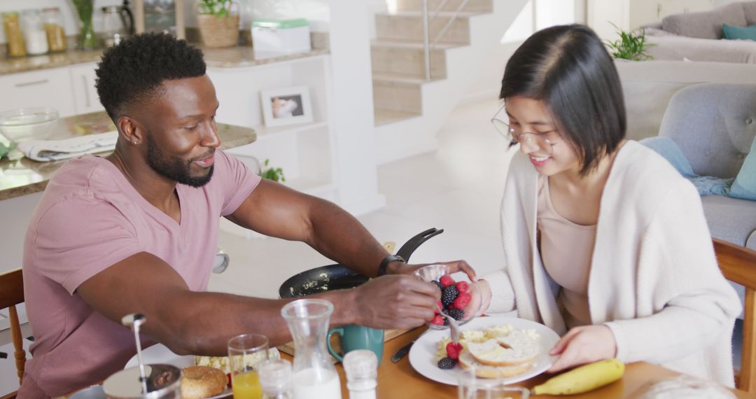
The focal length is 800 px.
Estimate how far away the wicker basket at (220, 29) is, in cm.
472.7
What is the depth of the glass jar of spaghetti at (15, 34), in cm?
464.1
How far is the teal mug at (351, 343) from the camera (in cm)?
132.6
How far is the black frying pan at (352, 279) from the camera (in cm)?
161.6
